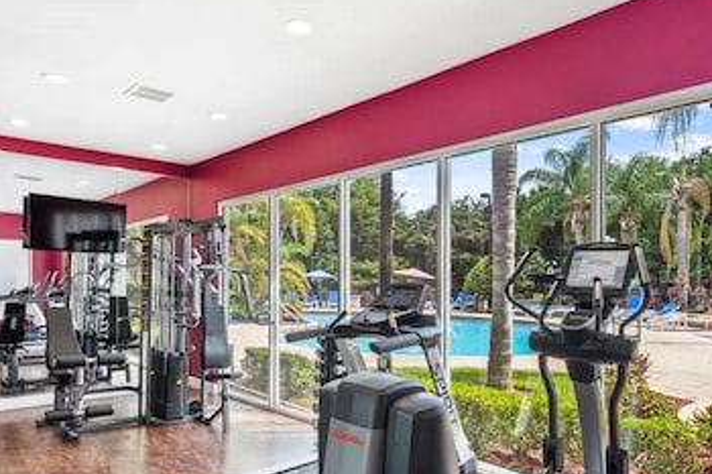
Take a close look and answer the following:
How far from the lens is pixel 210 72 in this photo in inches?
170

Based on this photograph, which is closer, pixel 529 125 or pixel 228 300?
pixel 529 125

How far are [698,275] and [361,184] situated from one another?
2888 mm

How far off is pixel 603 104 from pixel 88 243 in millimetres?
4910

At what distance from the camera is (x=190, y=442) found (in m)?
4.72

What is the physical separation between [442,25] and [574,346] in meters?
2.10

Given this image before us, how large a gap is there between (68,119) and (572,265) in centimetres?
482

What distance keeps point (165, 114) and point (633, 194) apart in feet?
13.4

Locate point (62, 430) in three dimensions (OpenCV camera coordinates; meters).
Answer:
(-2.72, 1.80, 5.03)

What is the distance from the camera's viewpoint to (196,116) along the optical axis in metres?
5.39

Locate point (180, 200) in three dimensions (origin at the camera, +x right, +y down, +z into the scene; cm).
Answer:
(-232, -46, 740)

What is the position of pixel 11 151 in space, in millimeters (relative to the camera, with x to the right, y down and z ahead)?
(-3698, -895, 6055)

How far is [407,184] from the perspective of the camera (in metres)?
4.72

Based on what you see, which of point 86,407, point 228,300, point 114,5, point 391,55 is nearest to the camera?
point 114,5

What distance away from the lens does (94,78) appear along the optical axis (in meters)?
4.42

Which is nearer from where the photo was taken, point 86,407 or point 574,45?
point 574,45

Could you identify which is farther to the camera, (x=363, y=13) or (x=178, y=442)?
(x=178, y=442)

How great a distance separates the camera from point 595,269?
279 cm

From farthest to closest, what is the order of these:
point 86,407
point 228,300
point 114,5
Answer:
1. point 228,300
2. point 86,407
3. point 114,5

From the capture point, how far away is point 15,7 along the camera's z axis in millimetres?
3334

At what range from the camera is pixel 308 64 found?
164 inches

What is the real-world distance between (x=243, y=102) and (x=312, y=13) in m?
1.74

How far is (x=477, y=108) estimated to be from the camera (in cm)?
405
